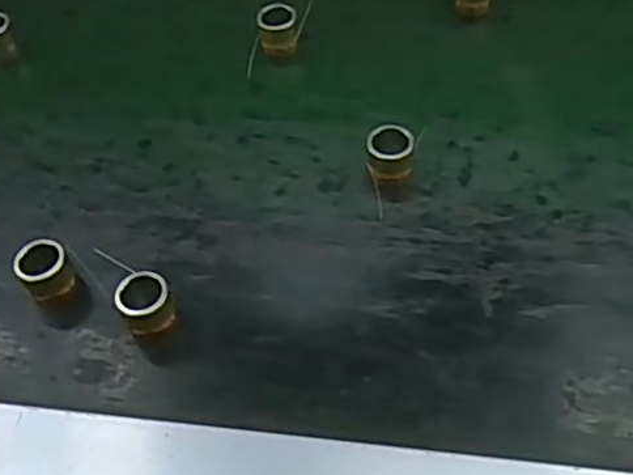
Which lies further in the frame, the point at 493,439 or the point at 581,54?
the point at 581,54

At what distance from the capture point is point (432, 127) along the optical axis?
1.119 ft

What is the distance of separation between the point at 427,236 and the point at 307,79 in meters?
0.110

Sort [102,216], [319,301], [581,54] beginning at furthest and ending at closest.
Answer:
[581,54] > [102,216] > [319,301]

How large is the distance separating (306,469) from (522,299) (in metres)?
0.105

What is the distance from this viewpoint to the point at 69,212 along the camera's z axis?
0.327 meters

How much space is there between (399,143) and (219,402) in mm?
131

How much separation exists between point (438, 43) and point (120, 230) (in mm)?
183

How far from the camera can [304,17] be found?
0.384m

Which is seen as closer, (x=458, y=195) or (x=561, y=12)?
(x=458, y=195)

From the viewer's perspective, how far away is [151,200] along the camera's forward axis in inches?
12.92

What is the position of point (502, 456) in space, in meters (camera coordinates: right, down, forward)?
(0.062, 0.072, 0.245)

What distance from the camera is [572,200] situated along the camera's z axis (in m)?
0.311

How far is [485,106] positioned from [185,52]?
0.520 feet

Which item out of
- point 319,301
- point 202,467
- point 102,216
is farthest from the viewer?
point 102,216

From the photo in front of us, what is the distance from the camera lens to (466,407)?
25.8cm

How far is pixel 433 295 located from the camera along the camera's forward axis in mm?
291

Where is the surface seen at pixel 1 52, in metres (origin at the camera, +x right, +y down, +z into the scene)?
(-0.167, -0.098, 0.388)

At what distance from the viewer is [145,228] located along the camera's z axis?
319 mm

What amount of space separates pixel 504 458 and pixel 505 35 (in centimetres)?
22.1

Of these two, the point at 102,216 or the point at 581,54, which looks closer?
the point at 102,216

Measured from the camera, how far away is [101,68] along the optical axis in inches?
15.07

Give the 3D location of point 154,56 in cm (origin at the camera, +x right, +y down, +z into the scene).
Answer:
(-8.5, -9.5, 38.7)
